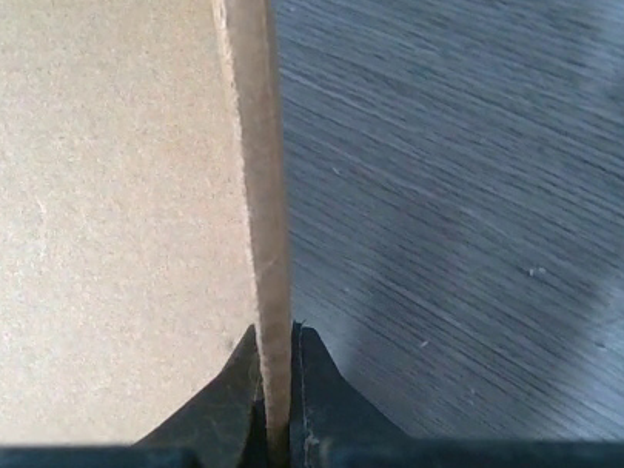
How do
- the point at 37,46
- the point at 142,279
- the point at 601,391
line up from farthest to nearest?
the point at 601,391 > the point at 142,279 > the point at 37,46

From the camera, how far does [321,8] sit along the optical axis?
0.20m

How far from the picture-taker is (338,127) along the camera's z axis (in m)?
0.20

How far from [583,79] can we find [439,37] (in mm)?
41

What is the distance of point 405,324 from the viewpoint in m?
0.21

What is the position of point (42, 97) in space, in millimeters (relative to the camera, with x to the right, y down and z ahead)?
(-59, -30, 130)

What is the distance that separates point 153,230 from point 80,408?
0.191ft

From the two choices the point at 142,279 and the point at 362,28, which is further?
the point at 362,28

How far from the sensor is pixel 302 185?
8.59 inches

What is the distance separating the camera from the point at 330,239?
0.22m

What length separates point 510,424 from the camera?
0.639 feet

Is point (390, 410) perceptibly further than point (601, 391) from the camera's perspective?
Yes

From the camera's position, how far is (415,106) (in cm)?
18.5

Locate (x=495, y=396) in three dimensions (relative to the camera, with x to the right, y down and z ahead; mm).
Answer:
(59, 53, 196)

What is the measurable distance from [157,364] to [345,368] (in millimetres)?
94

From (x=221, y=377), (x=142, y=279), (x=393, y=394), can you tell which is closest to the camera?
(x=221, y=377)

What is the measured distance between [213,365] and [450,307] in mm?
83

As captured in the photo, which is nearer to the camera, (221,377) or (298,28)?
(221,377)

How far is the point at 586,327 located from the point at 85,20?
15.1cm

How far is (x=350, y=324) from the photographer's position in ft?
0.73

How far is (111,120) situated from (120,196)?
0.02 m

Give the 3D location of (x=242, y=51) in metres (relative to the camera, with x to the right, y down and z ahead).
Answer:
(-0.009, -0.023, 0.076)

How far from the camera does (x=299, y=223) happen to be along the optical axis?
224 millimetres
